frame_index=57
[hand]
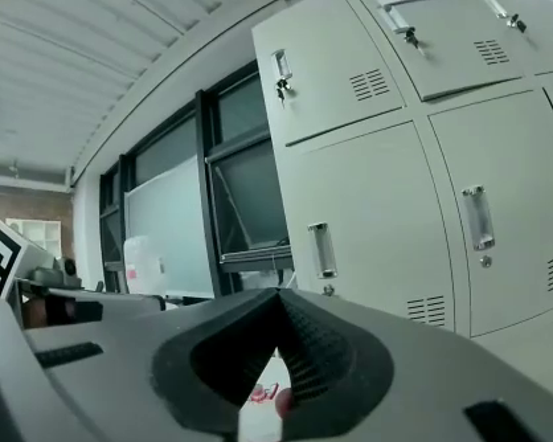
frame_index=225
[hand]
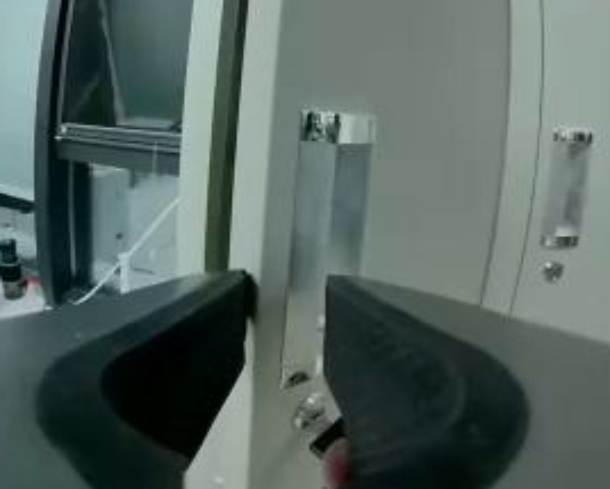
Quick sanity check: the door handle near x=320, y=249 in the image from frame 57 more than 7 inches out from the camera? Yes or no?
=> Yes
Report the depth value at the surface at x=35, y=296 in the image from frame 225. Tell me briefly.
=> Close to 49.3 inches.
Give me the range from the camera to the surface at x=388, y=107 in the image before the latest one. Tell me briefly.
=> The depth is 12.2 inches.
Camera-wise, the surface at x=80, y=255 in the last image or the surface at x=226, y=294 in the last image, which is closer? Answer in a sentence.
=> The surface at x=226, y=294 in the last image is nearer the lens.
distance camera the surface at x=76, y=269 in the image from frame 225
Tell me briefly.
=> Somewhere near 54.0 inches.
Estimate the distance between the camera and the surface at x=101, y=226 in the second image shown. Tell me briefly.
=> About 56.4 inches from the camera.
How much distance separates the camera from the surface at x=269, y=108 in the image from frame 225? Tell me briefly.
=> About 4.1 inches.
